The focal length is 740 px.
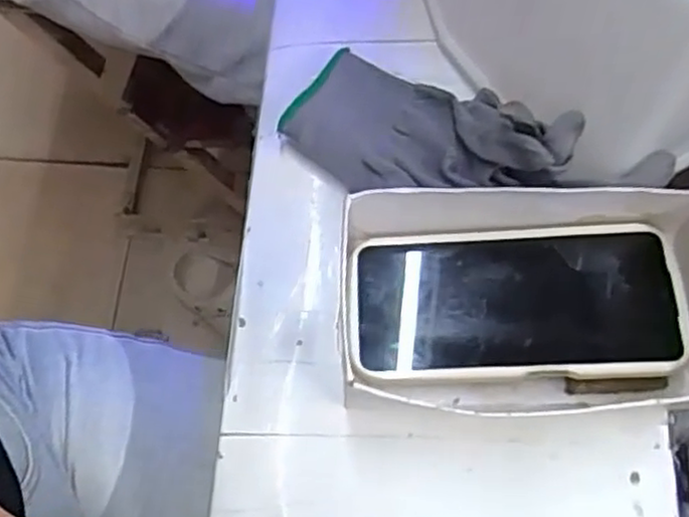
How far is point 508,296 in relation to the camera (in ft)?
1.291

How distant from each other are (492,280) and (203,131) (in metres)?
0.673

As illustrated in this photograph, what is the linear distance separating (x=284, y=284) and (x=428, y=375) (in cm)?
9.7

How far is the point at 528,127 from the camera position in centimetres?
39.0

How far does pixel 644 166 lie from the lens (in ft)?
1.292

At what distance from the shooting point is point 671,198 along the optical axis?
0.381m

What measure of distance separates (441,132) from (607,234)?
108 mm

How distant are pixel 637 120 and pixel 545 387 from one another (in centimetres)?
14.1

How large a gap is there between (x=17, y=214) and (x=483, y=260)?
1171 mm

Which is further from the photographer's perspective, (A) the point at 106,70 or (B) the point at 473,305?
(A) the point at 106,70

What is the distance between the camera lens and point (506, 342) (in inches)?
15.02

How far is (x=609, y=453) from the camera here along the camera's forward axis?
38.2 cm

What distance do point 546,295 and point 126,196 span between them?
3.560ft

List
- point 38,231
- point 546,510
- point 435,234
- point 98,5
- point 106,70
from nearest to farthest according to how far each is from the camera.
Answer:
point 546,510, point 435,234, point 98,5, point 106,70, point 38,231

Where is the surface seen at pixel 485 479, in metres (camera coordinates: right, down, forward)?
(0.071, 0.112, 0.378)

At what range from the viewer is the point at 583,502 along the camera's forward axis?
374mm

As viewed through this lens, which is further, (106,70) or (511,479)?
(106,70)

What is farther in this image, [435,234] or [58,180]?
[58,180]

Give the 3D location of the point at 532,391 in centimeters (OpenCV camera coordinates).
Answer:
(9.7, 6.9, 38.7)

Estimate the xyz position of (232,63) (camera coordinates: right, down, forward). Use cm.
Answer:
(-9.8, -17.0, 63.8)

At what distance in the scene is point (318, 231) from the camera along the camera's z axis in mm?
429

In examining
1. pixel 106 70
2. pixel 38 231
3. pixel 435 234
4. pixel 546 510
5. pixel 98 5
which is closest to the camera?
pixel 546 510

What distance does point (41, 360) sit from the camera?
18.52 inches
